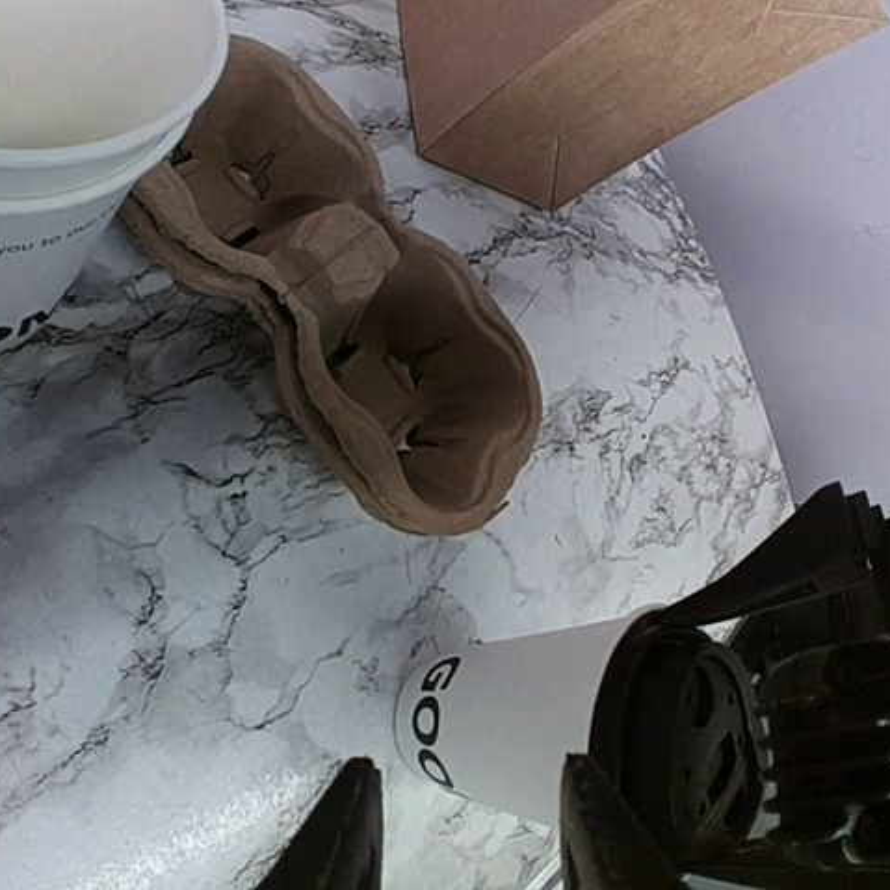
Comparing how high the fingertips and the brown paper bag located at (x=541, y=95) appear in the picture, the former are lower.
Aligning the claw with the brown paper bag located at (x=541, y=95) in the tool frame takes 3.8 cm right and 13.8 cm up.
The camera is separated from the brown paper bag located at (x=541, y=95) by 29.2 cm.
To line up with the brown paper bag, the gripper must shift right.
